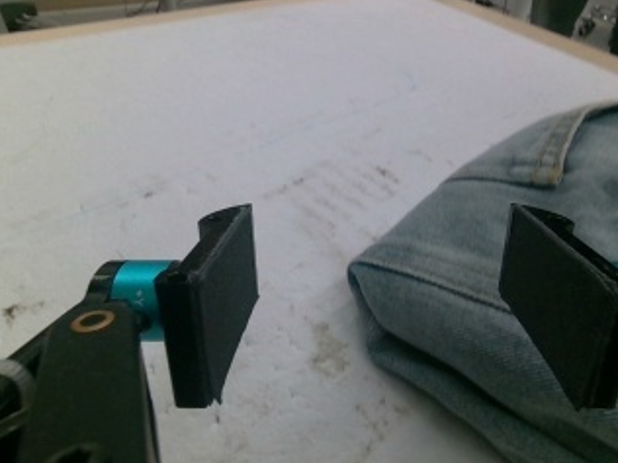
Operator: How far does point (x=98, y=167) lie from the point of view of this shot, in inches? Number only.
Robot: 9.0
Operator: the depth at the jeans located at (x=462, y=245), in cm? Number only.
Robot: 14.4
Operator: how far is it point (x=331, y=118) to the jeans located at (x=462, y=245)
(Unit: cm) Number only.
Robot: 16.2
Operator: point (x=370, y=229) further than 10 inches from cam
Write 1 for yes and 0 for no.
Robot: 0
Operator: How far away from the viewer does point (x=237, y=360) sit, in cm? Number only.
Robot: 15.4
